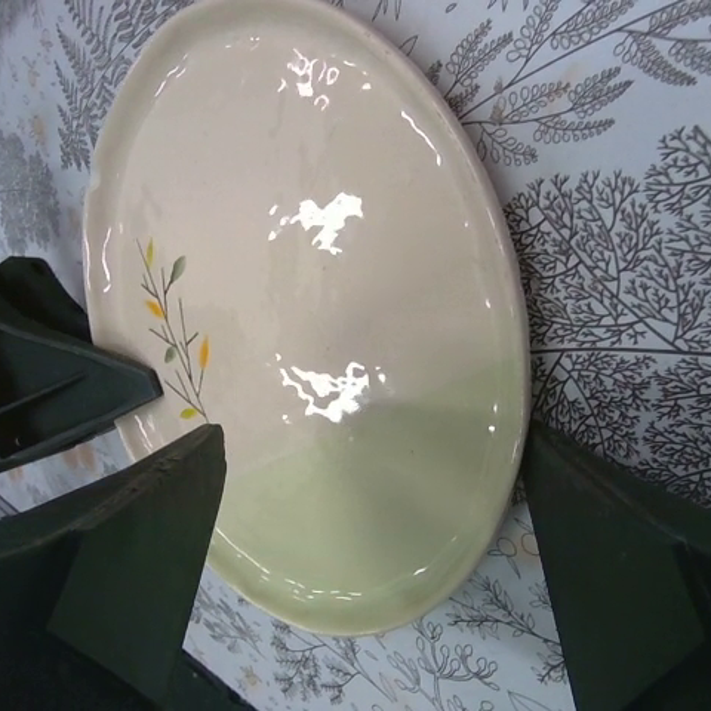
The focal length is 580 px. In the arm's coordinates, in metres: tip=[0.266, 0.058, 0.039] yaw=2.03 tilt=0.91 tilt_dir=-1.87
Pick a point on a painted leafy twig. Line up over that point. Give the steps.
Painted leafy twig: at (185, 348)
Going straight down, the gripper lands at: (422, 414)
Offset right in the image ~ -0.116 m
Offset up in the image ~ -0.002 m
Image right, in the arm's axes = (cos(yaw), sin(yaw)) = (cos(2.03), sin(2.03)) = (-0.443, 0.896)
Image up, in the arm's axes = (-sin(yaw), cos(yaw)) = (-0.896, -0.443)
Move = offset right * image right + offset up * image up = -0.116 * (-0.443, 0.896) + (-0.002) * (-0.896, -0.443) = (0.053, -0.103) m
Target = tip + move = (0.266, 0.058) + (0.053, -0.103) = (0.319, -0.045) m
Length of the move = sqrt(0.053**2 + (-0.103)**2) = 0.116 m
Lined up before the move (within 0.02 m)? 0.116 >= 0.02, so no
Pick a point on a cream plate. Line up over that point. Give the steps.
Cream plate: at (299, 251)
Going straight down, the gripper lands at: (422, 414)
Offset right in the image ~ -0.047 m
Offset up in the image ~ 0.042 m
Image right, in the arm's axes = (cos(yaw), sin(yaw)) = (cos(2.03), sin(2.03)) = (-0.443, 0.896)
Image up, in the arm's axes = (-sin(yaw), cos(yaw)) = (-0.896, -0.443)
Move = offset right * image right + offset up * image up = -0.047 * (-0.443, 0.896) + 0.042 * (-0.896, -0.443) = (-0.017, -0.061) m
Target = tip + move = (0.266, 0.058) + (-0.017, -0.061) = (0.249, -0.003) m
Length of the move = sqrt((-0.017)**2 + (-0.061)**2) = 0.063 m
Lined up before the move (within 0.02 m)? 0.063 >= 0.02, so no
